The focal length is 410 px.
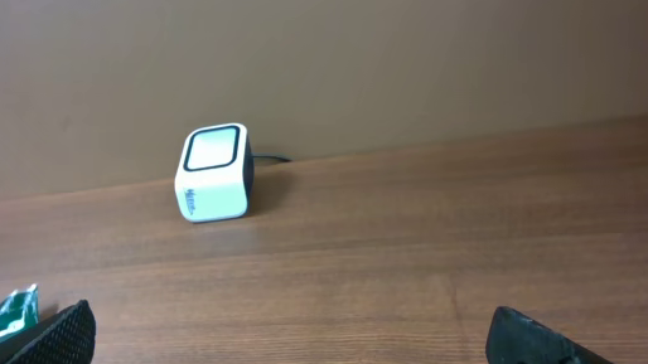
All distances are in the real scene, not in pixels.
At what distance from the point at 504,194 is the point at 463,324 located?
0.20 meters

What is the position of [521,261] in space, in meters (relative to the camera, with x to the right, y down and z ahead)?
(0.170, 0.069, 0.368)

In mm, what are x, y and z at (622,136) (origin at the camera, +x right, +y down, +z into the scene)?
(371, -57, 538)

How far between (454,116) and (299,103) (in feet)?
0.72

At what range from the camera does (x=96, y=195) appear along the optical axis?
640mm

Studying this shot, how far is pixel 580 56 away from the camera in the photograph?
54.6 centimetres

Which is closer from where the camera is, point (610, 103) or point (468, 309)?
point (468, 309)

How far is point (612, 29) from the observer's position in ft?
1.74

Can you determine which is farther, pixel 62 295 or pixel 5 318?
pixel 62 295

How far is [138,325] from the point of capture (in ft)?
1.19

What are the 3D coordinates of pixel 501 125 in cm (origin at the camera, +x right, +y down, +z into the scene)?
(24.8, -8.0, 59.4)

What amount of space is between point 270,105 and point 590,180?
1.322ft

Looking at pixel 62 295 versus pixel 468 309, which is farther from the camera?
pixel 62 295

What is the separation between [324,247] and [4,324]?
1.027ft

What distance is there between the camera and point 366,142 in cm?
61.5

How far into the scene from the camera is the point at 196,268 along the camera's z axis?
42.7cm

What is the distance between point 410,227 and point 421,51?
25.2cm

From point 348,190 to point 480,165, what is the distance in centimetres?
16.9

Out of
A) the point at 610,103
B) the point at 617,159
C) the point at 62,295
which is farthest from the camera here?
the point at 610,103

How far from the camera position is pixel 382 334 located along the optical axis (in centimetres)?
31.9

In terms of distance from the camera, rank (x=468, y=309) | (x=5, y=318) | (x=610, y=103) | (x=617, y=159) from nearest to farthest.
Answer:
(x=468, y=309), (x=5, y=318), (x=617, y=159), (x=610, y=103)

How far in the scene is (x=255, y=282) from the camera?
39.4 cm

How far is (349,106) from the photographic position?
1.933ft
